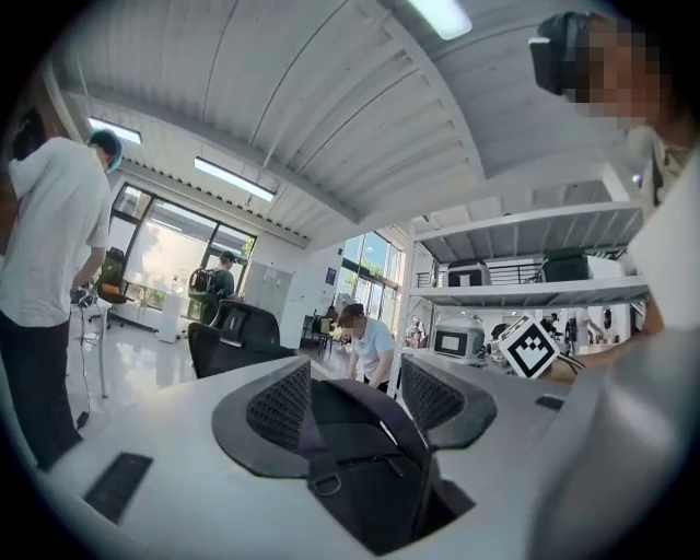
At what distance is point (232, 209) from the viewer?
9.883ft

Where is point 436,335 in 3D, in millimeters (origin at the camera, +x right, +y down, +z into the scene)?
(588, 398, 1067)

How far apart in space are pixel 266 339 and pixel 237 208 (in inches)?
148.47

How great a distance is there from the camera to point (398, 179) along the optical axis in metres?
1.91

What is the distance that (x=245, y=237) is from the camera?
3.49m

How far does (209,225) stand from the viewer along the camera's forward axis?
9.643 feet

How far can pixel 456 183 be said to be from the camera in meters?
1.59

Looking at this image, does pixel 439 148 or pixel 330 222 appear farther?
pixel 330 222

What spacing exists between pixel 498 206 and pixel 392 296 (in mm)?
4472

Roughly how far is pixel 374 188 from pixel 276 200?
6.176ft

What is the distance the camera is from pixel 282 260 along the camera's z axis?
151.33 inches

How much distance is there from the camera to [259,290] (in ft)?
10.12

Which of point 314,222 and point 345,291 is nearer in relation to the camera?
point 314,222

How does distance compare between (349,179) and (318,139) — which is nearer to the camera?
(318,139)

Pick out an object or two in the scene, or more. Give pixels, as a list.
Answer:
- backpack [366,469]

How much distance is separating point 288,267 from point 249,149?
8.923ft

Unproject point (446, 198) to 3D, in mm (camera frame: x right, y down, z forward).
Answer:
(1087, -943, 1678)

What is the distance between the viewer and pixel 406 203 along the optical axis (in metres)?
2.10
